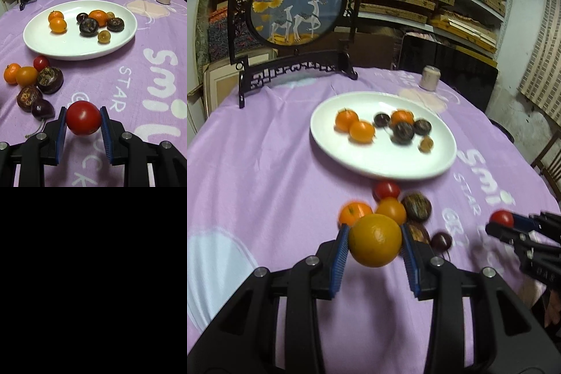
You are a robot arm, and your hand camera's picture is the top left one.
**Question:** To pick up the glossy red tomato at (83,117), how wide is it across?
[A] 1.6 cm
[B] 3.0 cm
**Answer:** B

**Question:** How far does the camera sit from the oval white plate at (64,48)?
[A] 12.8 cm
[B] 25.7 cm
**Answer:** B

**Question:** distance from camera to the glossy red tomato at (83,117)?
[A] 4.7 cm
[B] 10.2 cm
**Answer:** B

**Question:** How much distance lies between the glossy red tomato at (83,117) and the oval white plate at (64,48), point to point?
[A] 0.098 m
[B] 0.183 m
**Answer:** B

